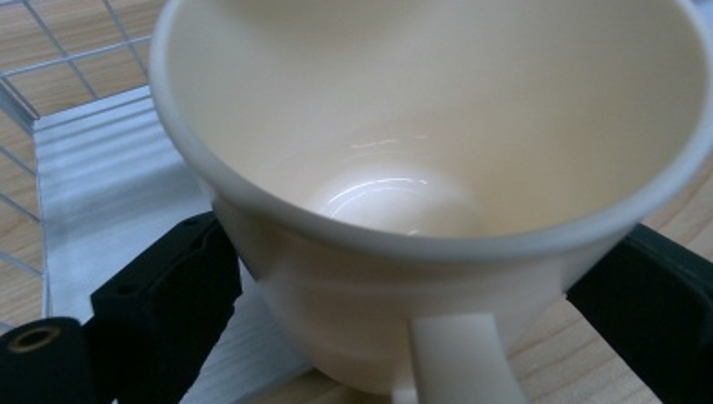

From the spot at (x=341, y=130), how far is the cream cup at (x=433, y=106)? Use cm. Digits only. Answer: 2.8
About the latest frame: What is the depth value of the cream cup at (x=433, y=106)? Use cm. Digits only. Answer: 11.6
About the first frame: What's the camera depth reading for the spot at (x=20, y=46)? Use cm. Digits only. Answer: 23.3
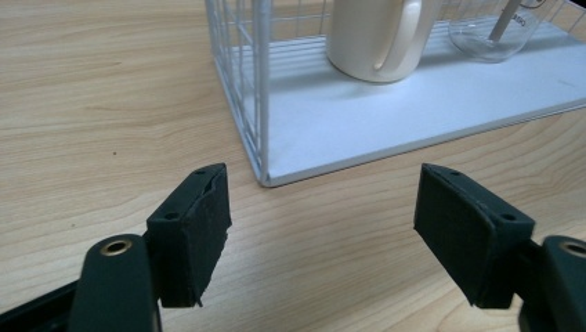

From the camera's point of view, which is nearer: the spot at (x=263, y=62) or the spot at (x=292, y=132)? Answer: spot at (x=263, y=62)
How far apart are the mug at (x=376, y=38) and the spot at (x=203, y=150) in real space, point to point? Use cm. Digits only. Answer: 15.0
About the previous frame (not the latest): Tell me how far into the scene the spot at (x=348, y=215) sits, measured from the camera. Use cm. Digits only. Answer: 12.8
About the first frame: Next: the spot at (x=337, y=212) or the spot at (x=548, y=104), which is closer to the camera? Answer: spot at (x=548, y=104)
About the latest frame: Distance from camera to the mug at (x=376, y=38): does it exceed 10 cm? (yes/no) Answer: Yes.
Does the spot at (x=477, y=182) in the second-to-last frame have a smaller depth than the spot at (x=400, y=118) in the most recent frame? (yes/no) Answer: Yes.
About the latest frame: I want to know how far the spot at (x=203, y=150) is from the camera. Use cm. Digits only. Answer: 21.7
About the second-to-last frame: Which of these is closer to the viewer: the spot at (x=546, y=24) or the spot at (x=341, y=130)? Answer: spot at (x=546, y=24)
